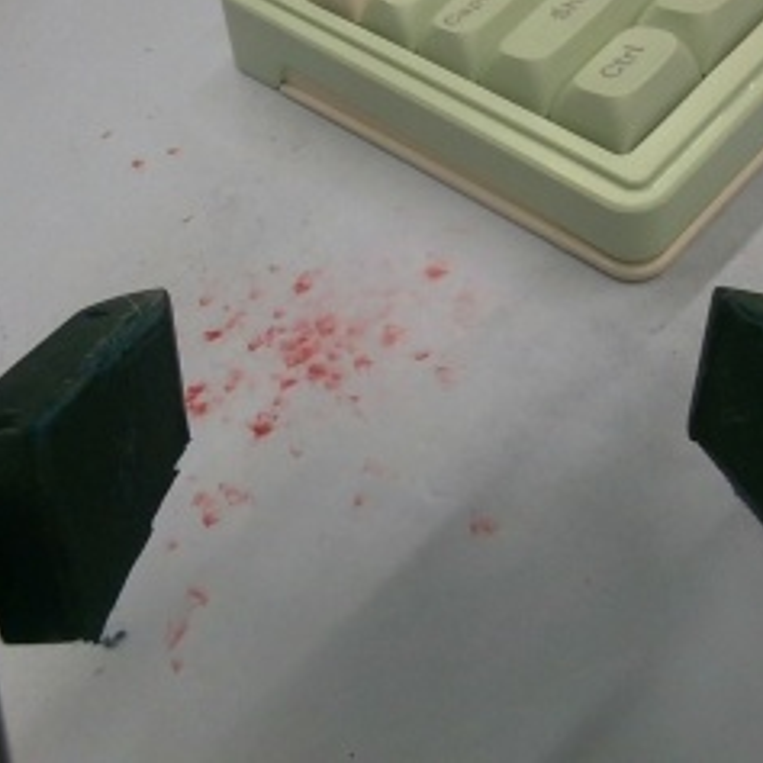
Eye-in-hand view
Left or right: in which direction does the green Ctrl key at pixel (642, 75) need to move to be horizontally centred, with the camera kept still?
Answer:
left
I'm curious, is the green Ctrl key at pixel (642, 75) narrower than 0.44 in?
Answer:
nope
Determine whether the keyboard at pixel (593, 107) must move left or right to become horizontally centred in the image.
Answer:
left
